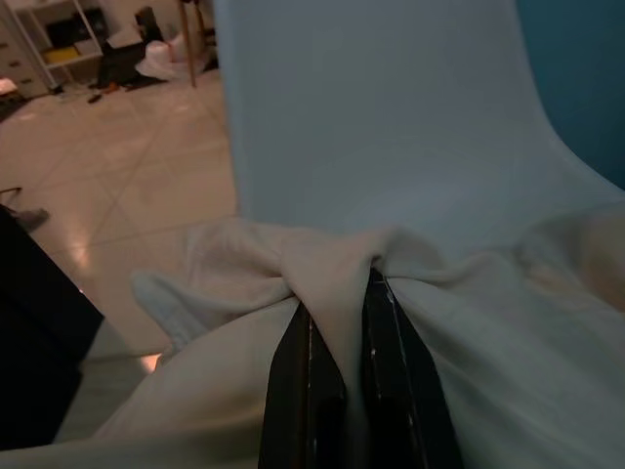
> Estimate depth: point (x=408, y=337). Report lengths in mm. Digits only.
77
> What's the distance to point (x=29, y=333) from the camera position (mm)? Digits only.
790
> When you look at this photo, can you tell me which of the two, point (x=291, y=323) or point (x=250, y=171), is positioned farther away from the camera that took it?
point (x=250, y=171)
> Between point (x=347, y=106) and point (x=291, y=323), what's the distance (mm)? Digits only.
323
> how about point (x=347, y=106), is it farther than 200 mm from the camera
Yes
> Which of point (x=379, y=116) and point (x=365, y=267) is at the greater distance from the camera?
point (x=379, y=116)
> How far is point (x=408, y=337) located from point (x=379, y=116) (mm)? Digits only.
338
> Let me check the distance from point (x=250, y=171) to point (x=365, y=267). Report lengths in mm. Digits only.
280
